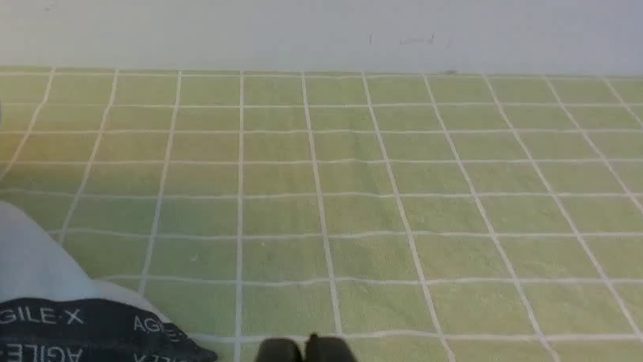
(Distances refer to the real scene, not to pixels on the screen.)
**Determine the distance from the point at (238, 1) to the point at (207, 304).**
My estimate is 282 millimetres.

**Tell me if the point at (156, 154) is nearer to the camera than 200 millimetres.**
no

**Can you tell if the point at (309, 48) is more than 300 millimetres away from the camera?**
yes

